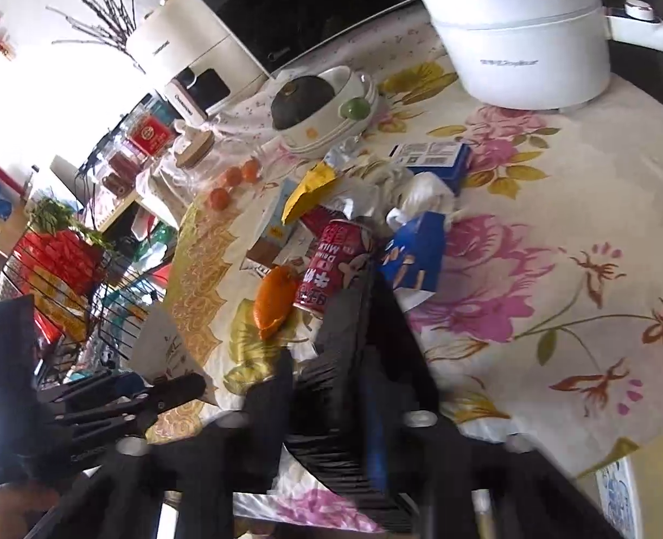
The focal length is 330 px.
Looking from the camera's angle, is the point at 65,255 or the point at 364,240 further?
the point at 65,255

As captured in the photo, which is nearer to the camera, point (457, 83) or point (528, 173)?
point (528, 173)

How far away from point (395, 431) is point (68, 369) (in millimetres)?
559

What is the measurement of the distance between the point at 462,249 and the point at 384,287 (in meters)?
0.149

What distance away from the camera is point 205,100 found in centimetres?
59.0

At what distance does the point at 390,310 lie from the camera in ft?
0.498

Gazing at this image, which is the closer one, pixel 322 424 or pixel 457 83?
pixel 322 424

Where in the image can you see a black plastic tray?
(351, 356)

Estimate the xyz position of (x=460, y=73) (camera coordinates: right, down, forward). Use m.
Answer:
(0.163, -0.246, 0.346)

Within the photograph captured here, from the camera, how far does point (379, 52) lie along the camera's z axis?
1.580 feet

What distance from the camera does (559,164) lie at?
0.254 m

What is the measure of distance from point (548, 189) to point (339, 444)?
10.99 inches

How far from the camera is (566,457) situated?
0.460 feet

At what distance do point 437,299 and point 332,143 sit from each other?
280 millimetres

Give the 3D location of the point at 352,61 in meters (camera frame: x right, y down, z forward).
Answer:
(0.037, -0.355, 0.491)

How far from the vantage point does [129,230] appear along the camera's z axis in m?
0.974

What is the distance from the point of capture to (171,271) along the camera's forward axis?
22.15 inches

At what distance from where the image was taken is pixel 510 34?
0.745ft
